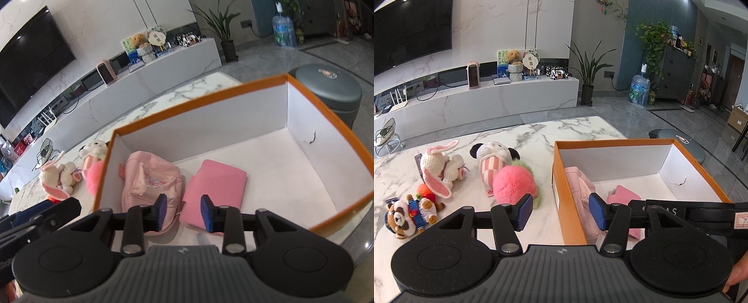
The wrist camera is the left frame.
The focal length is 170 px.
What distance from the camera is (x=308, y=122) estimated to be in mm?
205

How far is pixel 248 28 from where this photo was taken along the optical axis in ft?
5.136

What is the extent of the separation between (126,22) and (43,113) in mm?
1254

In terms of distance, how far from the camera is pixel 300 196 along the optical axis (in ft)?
0.683

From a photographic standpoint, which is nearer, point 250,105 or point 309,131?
point 309,131

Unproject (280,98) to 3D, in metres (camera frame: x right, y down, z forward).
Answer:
(0.158, -0.096, 0.246)

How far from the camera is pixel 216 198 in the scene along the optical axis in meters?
0.232

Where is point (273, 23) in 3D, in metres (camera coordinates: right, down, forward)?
(1.038, -1.559, 1.368)

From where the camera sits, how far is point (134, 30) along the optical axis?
1.281 metres

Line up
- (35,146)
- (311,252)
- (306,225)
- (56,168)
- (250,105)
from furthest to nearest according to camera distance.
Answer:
(35,146) → (56,168) → (250,105) → (306,225) → (311,252)

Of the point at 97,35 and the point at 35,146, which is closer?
the point at 97,35

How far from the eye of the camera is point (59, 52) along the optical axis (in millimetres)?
1049

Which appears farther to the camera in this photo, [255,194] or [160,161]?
[160,161]

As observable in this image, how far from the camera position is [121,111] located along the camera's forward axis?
151.7 centimetres

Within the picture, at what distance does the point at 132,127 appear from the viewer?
0.864ft

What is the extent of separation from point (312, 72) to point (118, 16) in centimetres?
162.0

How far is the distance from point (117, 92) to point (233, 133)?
1.385 metres

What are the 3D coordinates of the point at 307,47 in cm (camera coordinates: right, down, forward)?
(149.7, -133.0, 140.0)

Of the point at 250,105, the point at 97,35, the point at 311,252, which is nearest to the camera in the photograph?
the point at 311,252

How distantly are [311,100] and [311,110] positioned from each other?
1.4 centimetres

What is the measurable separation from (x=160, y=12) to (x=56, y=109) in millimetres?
1430

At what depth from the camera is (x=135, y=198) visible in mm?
216

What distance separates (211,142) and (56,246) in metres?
0.281
